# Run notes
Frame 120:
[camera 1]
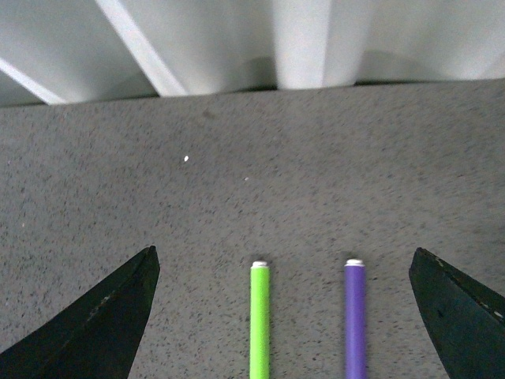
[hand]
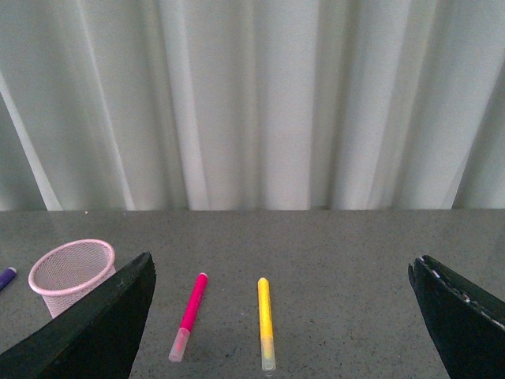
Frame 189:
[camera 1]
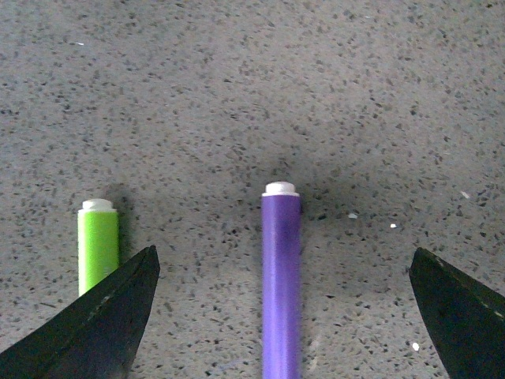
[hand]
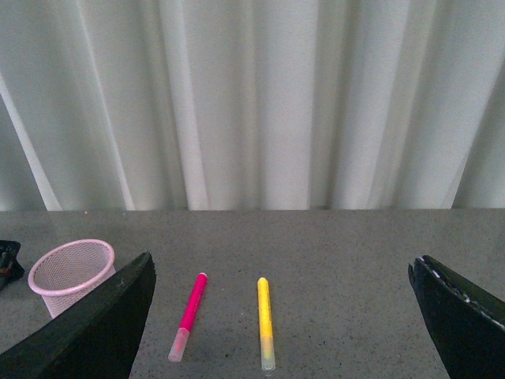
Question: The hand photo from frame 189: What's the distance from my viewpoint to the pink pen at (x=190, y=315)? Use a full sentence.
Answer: From the lens, the pink pen at (x=190, y=315) is about 40.6 cm away.

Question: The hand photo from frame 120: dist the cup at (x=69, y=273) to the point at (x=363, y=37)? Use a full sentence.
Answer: The real-world distance between the cup at (x=69, y=273) and the point at (x=363, y=37) is approximately 55.3 cm.

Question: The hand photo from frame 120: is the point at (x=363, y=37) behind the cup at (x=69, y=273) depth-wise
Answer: yes

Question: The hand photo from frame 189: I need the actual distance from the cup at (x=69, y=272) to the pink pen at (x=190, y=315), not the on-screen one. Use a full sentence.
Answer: From the cup at (x=69, y=272) to the pink pen at (x=190, y=315) it is 15.7 cm.

